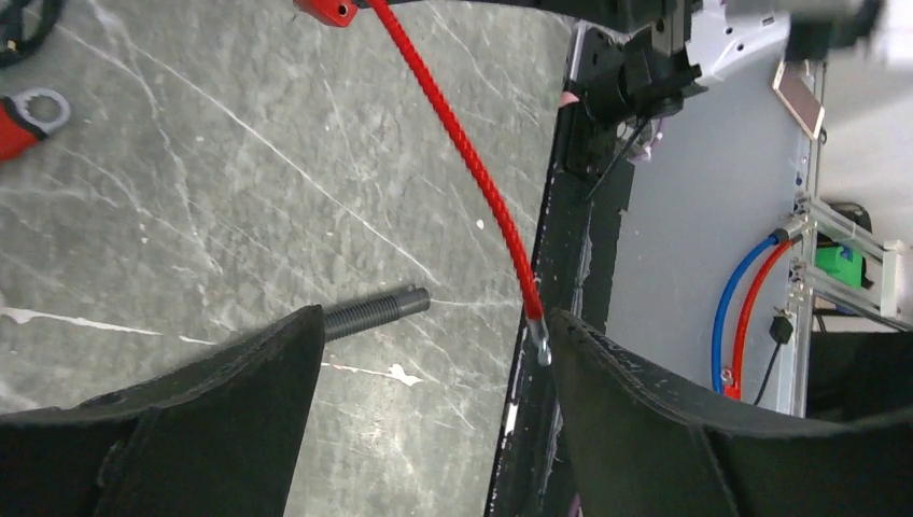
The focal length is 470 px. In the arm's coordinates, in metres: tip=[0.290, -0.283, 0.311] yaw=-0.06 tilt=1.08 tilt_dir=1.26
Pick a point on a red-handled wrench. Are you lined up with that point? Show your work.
Red-handled wrench: at (24, 129)
Spot straight below the gripper: (306, 320)
Offset right in the picture ≈ -0.203 m
Offset up in the picture ≈ 0.129 m
Picture right, in the arm's axes = (cos(yaw), sin(yaw)) = (cos(-0.06), sin(-0.06)) = (0.998, -0.060)
Picture up, in the arm's axes = (-sin(yaw), cos(yaw)) = (0.060, 0.998)
Move = offset right × picture right + offset up × picture up = -0.203 × (0.998, -0.060) + 0.129 × (0.060, 0.998) = (-0.195, 0.141) m
New position = tip + move = (0.290, -0.283) + (-0.195, 0.141) = (0.095, -0.142) m
Length of the move = √((-0.195)² + 0.141²) = 0.241 m
Lined up (within 0.02 m)? 0.241 ≥ 0.02, so no
